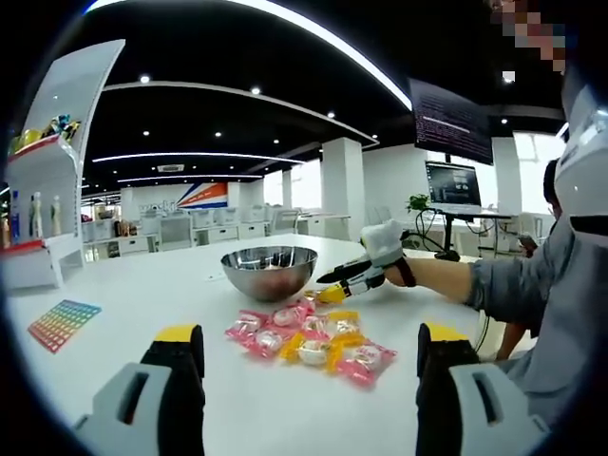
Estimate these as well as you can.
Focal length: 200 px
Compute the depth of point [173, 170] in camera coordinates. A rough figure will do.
5.0 meters
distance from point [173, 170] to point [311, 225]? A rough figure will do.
5.0 meters
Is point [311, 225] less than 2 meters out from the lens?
no
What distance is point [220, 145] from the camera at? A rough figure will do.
4.5 meters
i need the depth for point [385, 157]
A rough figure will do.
4.9 meters
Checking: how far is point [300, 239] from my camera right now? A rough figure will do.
1.1 meters
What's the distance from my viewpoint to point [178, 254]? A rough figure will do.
0.8 meters
